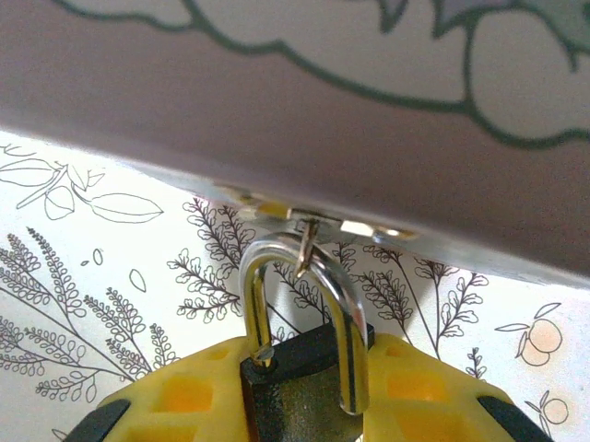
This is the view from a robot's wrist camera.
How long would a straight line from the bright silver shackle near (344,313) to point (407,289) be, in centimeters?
3.8 centimeters
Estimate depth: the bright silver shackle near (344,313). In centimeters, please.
6.9 centimeters
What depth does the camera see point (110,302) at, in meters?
0.099 meters
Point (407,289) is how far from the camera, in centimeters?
10.0 centimeters
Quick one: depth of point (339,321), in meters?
0.070 meters
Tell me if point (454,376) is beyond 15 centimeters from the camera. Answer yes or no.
No
